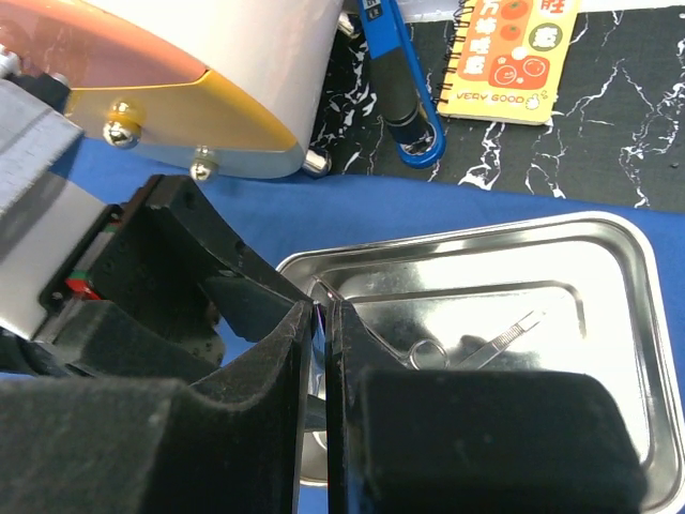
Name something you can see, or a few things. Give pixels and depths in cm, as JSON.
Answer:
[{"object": "small orange box", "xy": [514, 54], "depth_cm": 29.9}]

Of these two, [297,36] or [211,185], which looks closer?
[297,36]

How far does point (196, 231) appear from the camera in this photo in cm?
17.4

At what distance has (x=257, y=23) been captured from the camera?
0.216 m

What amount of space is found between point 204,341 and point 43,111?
119 mm

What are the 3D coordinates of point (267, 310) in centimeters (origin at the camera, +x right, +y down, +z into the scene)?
(-3.6, 2.3, 20.0)

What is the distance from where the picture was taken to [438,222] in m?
0.308

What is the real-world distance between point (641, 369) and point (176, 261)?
0.861 feet

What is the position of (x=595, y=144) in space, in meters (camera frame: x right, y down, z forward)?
(0.169, -0.078, 0.279)

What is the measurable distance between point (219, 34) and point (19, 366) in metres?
0.169

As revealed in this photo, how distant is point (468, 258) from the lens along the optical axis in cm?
29.8

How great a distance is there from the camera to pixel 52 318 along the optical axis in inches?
5.55

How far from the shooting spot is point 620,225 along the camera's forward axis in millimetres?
226

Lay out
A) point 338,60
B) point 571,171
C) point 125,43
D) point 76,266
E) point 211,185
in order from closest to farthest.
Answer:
point 76,266 < point 125,43 < point 571,171 < point 338,60 < point 211,185

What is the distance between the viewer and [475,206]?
0.977 ft

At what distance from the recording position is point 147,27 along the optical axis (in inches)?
6.83

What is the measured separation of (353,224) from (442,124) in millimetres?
104

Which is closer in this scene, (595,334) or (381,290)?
(595,334)
